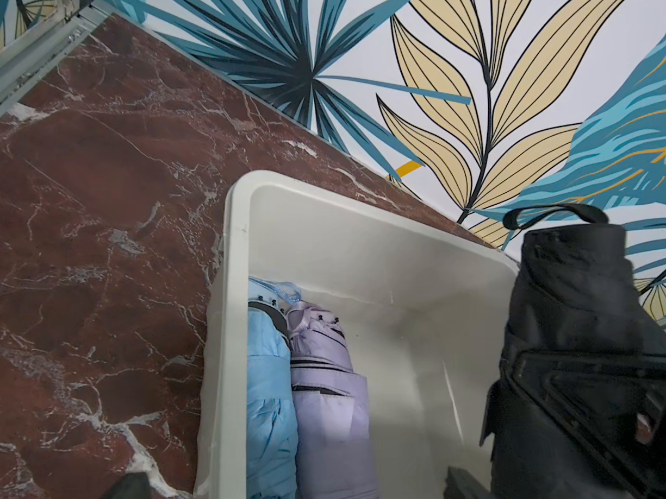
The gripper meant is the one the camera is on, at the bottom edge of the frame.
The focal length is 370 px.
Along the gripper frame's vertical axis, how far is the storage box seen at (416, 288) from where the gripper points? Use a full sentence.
In the end effector's frame, the vertical correction needed to align with the storage box seen at (416, 288) is 84 mm down.

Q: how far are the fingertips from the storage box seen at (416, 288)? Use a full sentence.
The distance from the fingertips to the storage box seen at (416, 288) is 298 mm.

